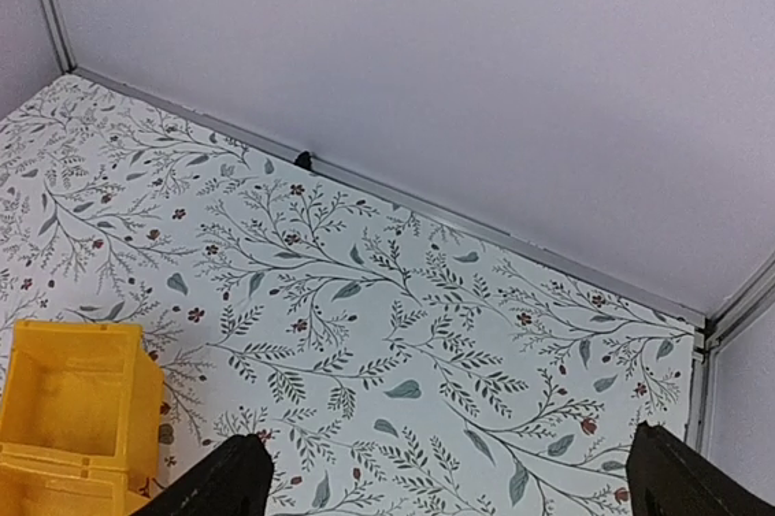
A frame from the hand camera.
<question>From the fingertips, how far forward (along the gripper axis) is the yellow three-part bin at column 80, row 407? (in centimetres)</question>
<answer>About 15.5 centimetres.</answer>
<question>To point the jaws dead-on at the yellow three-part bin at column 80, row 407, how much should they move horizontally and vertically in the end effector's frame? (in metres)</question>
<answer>Move the gripper 0.332 metres to the left and 0.202 metres down.</answer>
